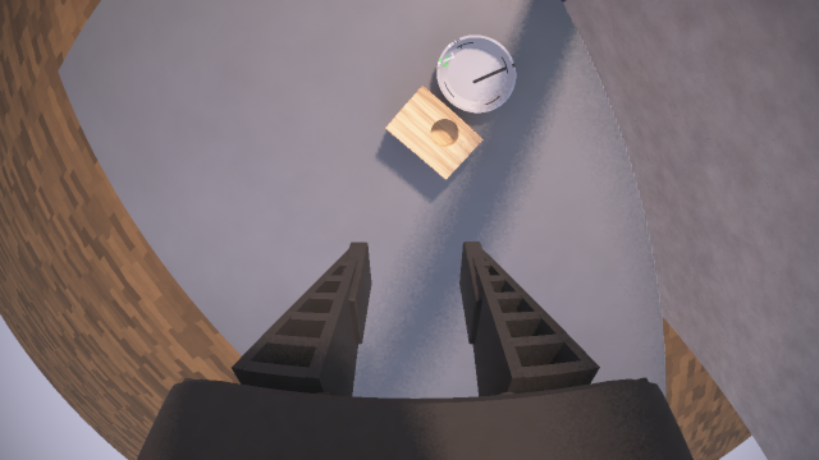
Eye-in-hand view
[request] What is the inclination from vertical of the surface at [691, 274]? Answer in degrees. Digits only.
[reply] 0
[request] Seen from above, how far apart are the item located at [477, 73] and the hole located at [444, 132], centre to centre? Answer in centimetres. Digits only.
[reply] 6
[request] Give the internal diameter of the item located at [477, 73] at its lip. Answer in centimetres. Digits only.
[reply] 7
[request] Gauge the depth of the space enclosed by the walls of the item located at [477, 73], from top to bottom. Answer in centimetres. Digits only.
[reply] 1
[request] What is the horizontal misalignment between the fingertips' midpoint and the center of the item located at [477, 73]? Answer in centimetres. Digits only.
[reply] 10
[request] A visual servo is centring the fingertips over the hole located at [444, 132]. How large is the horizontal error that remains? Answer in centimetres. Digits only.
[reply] 4
